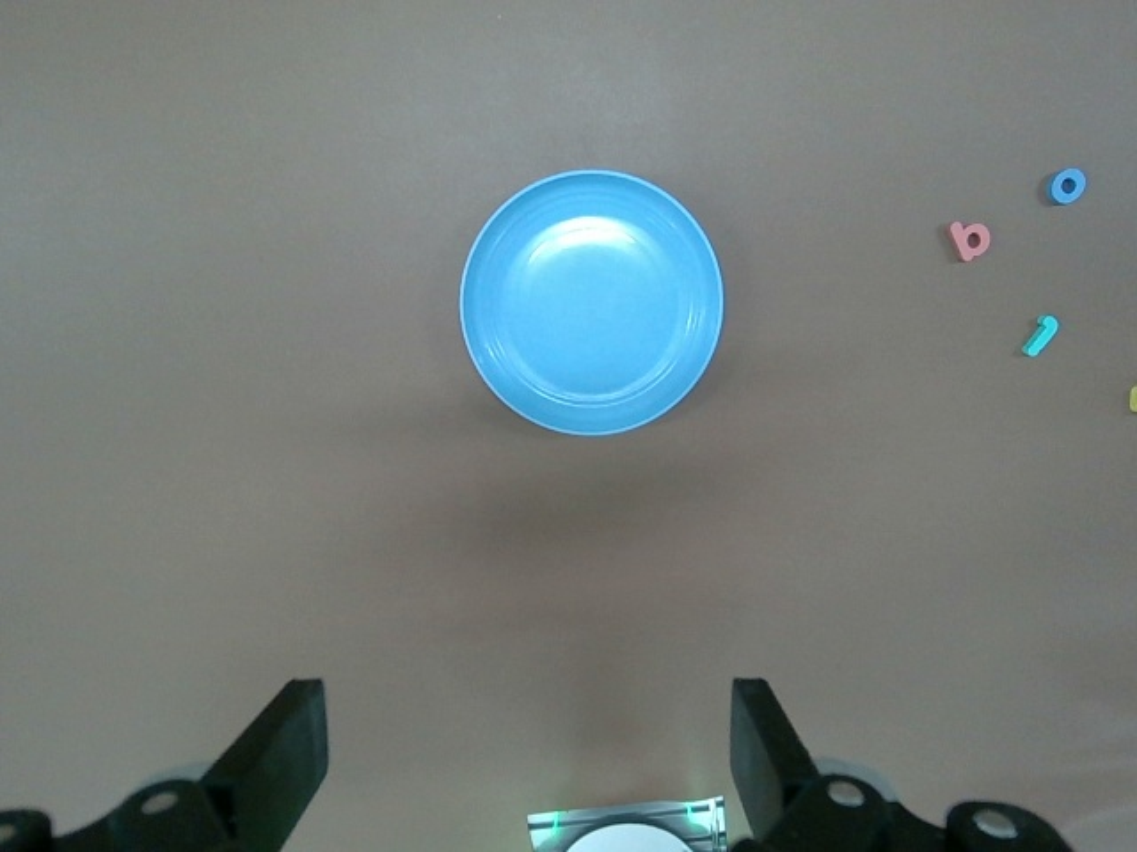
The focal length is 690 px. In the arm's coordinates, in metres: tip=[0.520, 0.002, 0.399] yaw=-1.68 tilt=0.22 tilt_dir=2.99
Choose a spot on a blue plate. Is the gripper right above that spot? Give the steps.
Blue plate: pixel (590, 279)
Spot straight below the gripper: (563, 359)
Gap right in the picture ≈ 0.023 m
Gap up in the picture ≈ 0.061 m
Picture right, in the arm's axes = (cos(yaw), sin(yaw)) = (cos(-1.68), sin(-1.68)) = (-0.109, -0.994)
Picture up, in the arm's axes = (-sin(yaw), cos(yaw)) = (0.994, -0.109)
Move = gap right * picture right + gap up * picture up = 0.023 * (-0.109, -0.994) + 0.061 * (0.994, -0.109) = (0.058, -0.030) m
New position = tip + move = (0.520, 0.002) + (0.058, -0.030) = (0.578, -0.028) m
Length of the move = sqrt(0.058^2 + (-0.030)^2) = 0.065 m
Lined up (within 0.02 m)? 0.065 >= 0.02, so no
